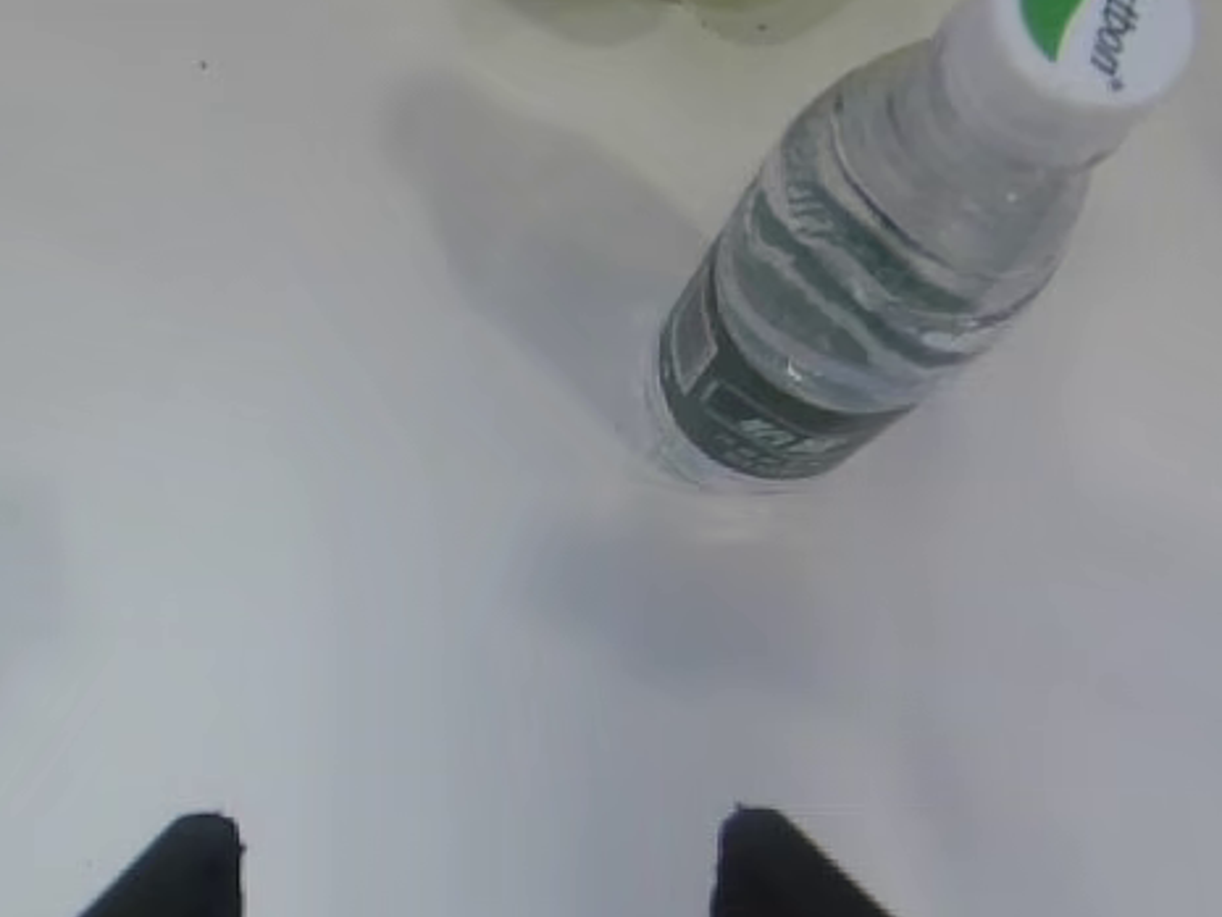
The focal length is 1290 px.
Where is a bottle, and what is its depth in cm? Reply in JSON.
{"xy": [850, 292], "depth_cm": 24.1}
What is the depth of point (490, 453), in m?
0.345
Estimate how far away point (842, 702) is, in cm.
34.0
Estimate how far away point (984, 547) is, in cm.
35.3
